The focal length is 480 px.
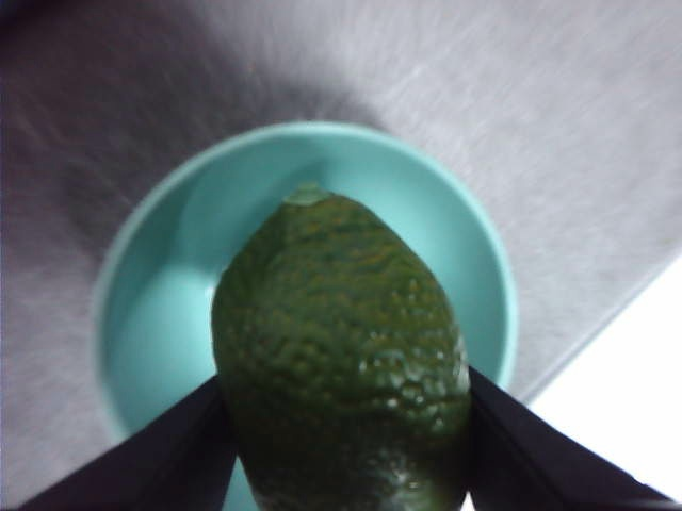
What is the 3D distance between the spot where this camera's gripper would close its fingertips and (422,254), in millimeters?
60

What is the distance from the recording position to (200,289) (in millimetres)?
173

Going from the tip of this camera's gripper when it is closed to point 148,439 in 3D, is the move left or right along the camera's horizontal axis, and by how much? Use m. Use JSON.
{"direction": "left", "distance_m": 0.036}

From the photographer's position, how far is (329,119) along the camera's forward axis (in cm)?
18.6

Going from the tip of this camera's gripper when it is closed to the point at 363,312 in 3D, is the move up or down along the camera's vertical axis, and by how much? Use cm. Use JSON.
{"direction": "up", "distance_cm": 2.0}

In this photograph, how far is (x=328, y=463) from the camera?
79 millimetres

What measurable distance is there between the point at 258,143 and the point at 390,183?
0.044 m

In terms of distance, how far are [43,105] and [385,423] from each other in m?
0.161

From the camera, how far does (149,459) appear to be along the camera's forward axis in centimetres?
7.8

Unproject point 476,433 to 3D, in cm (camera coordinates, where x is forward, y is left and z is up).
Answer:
(9.8, -2.6, -3.6)

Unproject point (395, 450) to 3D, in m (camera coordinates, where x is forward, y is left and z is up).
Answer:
(0.079, -0.008, -0.032)

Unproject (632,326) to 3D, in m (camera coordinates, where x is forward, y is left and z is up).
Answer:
(0.233, -0.136, -0.034)

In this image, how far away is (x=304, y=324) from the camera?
0.079m

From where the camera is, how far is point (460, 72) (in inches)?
7.74

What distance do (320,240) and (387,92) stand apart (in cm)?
12.2

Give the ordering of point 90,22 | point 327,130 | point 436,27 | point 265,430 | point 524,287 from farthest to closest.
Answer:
point 524,287
point 436,27
point 90,22
point 327,130
point 265,430

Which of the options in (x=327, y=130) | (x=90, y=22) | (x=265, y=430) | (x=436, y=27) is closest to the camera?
(x=265, y=430)

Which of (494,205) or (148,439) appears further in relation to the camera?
(494,205)

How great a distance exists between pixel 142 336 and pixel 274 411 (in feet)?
0.270

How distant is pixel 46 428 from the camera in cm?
17.5

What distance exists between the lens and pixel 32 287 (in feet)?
0.556

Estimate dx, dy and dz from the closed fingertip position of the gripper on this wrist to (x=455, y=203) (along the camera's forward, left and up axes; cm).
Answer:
(2.4, -3.1, 4.6)

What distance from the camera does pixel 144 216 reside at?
136 millimetres

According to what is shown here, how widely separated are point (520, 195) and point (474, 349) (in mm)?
81

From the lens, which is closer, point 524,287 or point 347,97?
point 347,97

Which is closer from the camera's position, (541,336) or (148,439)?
(148,439)

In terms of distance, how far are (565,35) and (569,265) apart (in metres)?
0.099
